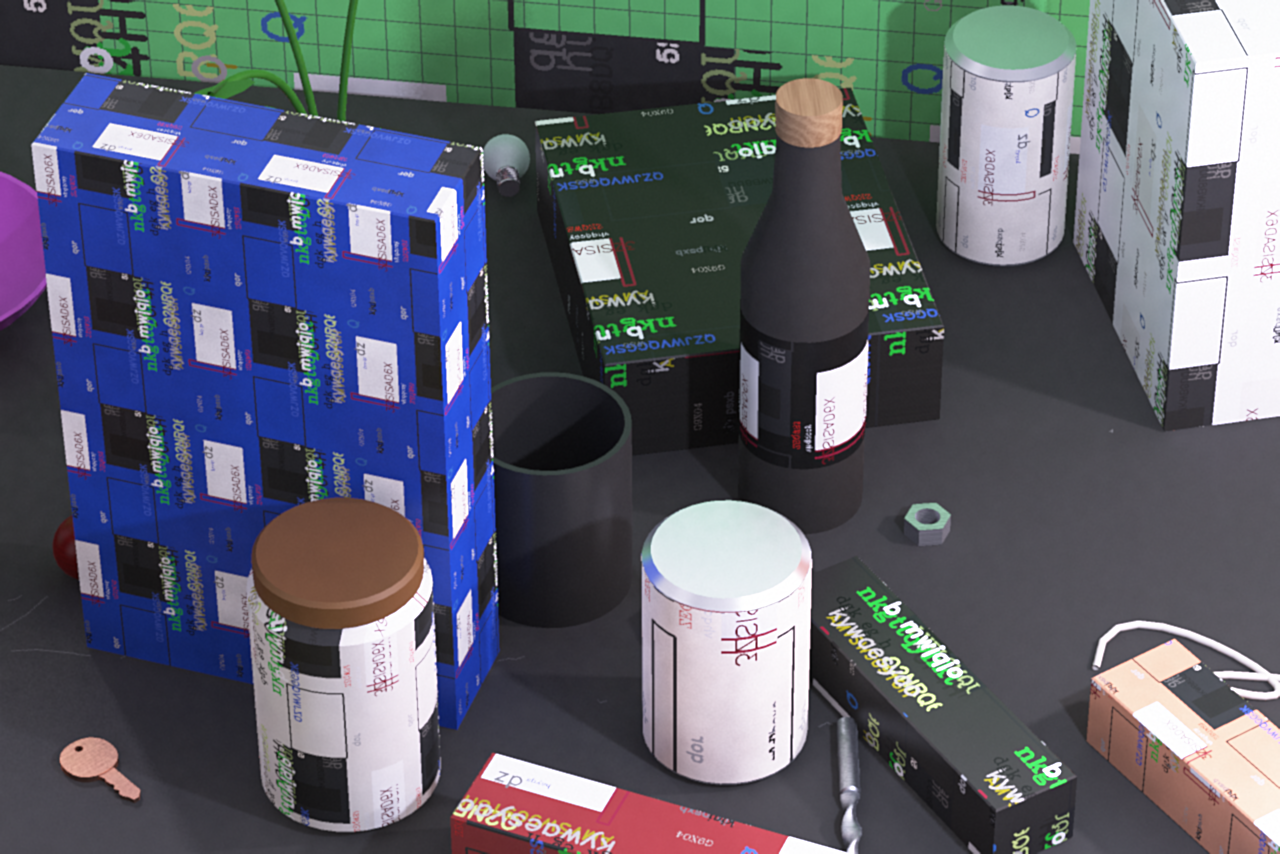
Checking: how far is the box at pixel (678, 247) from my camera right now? Approx. 2.20m
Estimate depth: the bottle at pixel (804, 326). Approx. 2.04m
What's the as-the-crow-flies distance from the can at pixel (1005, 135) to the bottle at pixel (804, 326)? Approx. 0.24m
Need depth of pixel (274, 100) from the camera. Approx. 2.41m
